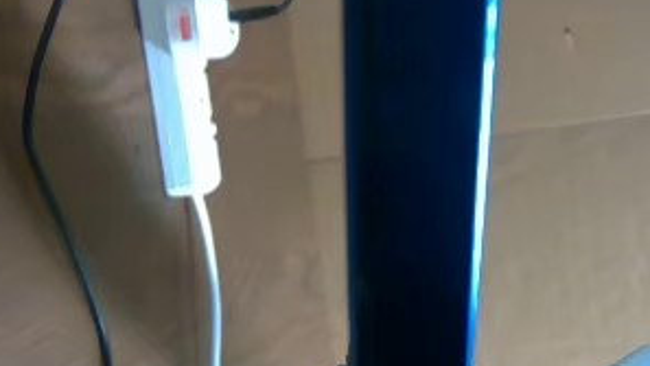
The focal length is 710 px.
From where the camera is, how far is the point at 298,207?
0.924 meters

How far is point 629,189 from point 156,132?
1.985 feet

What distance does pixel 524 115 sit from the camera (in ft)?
2.925

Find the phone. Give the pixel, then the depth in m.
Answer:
[416,88], 0.051 m

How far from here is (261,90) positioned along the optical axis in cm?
82.3

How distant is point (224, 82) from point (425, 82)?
669mm

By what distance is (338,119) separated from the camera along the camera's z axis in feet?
3.242

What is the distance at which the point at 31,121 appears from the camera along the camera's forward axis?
40.3 cm

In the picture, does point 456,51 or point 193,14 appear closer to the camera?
point 456,51

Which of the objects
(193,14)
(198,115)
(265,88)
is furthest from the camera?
(265,88)

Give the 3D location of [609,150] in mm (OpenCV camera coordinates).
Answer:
(362, -42, 868)

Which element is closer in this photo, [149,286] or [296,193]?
[149,286]

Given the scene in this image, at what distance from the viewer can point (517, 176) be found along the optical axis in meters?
0.905

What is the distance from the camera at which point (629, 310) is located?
89.1 cm

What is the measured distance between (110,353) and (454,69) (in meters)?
0.444

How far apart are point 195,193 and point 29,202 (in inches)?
6.89

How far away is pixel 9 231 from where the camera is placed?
0.381 m

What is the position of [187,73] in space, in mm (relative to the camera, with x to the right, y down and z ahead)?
(-102, -83, 550)
